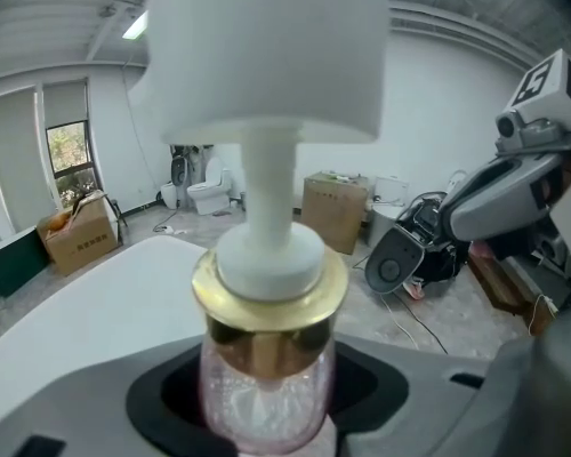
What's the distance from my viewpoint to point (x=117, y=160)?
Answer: Roughly 2224 millimetres.
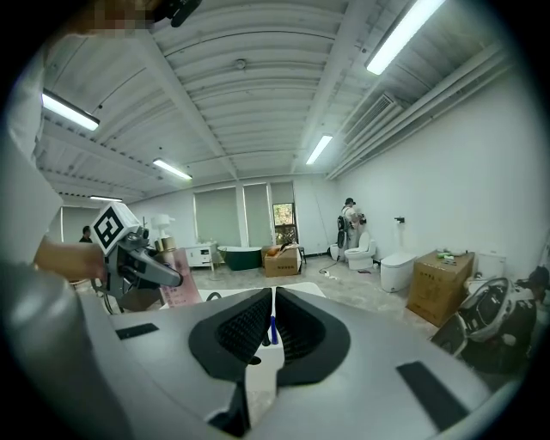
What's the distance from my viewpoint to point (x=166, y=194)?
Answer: Roughly 3876 millimetres.
